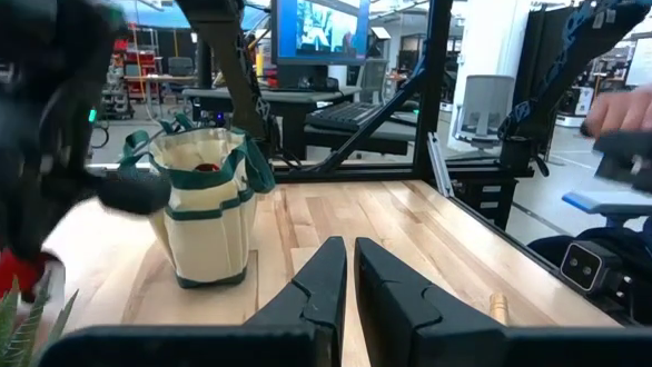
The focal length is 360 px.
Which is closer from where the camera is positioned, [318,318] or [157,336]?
[157,336]

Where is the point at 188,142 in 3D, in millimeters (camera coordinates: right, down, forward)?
(-130, -38, 338)

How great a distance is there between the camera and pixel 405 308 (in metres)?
0.07

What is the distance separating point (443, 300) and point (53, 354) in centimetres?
6.0

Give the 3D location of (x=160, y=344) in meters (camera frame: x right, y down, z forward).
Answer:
(-0.016, 0.016, 0.035)

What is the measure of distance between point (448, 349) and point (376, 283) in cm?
3.2

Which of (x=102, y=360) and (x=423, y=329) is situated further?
(x=423, y=329)

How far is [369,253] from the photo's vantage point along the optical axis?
93 millimetres

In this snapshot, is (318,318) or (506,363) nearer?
(506,363)

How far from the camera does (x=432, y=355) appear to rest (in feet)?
0.17

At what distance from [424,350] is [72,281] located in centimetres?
39.8

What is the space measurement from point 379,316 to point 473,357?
38 mm

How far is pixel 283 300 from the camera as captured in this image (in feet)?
0.21

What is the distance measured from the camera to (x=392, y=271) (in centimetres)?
8.1

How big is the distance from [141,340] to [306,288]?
1.60 inches

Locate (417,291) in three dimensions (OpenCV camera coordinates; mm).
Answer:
(18, 21, 71)

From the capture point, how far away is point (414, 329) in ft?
0.20

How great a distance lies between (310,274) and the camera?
0.08 meters

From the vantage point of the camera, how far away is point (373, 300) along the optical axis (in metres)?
0.08

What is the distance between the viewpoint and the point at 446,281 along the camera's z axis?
38.6 centimetres
